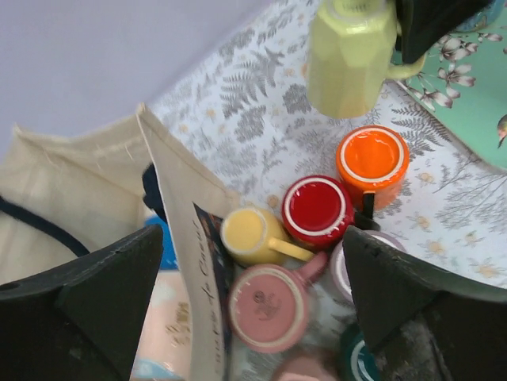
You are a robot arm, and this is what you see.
If motion from the orange mug at (372,152)'s position to the yellow mug at (254,237)'s position continued one more equal step, would it end up to the left or right of the yellow mug at (254,237)? -> left
Is nudging the orange mug at (372,152) to the left in the camera frame the way to close the gap between it and the gripper? -> yes
